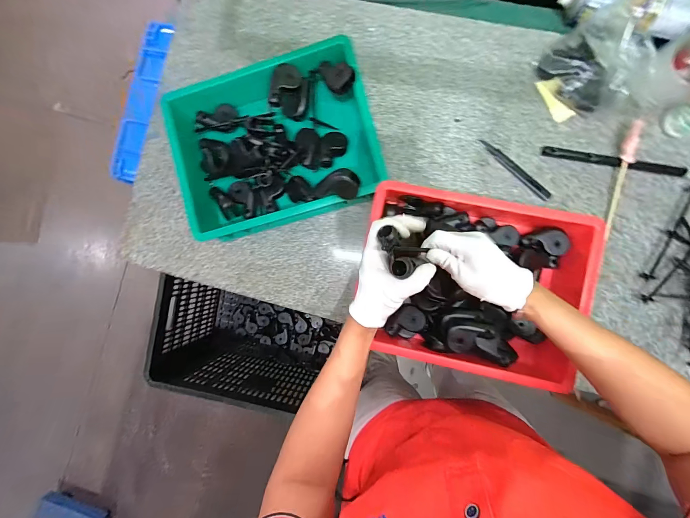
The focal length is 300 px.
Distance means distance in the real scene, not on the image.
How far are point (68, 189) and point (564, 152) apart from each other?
1893 millimetres

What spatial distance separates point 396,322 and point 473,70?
1.533 feet

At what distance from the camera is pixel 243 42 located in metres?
0.574

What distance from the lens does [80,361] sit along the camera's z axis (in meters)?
1.395

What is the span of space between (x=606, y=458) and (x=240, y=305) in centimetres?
130.3

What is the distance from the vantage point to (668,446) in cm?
28.2

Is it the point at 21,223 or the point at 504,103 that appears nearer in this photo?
the point at 504,103

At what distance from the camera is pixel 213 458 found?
1364 mm

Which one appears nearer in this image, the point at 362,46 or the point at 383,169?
the point at 383,169

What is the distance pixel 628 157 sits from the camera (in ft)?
1.613

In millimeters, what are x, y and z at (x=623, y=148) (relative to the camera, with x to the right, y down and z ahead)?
(454, -180, 495)

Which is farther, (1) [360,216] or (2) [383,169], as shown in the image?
(1) [360,216]

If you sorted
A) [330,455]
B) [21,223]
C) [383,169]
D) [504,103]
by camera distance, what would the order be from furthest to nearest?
[21,223], [504,103], [383,169], [330,455]

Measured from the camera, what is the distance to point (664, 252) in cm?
49.8

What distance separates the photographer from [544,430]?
115.2cm

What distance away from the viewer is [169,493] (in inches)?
54.07

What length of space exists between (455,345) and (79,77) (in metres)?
1.839

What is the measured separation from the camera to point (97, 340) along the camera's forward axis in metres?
1.418

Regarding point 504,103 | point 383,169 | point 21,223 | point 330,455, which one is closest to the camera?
point 330,455

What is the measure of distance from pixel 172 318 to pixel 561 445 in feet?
4.547

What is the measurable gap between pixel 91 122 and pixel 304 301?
1541 millimetres

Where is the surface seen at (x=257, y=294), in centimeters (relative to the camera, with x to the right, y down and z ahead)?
(-16.8, 6.7, 58.1)

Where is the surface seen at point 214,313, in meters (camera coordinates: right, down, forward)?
(-0.443, 0.184, 1.029)
